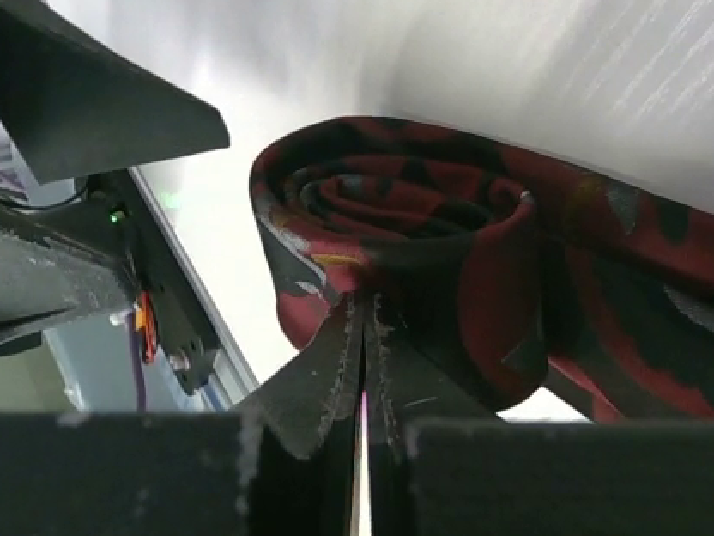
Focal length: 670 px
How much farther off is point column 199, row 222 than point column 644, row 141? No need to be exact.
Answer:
Something like 23 cm.
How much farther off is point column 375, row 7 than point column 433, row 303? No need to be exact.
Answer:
Something like 6 cm.
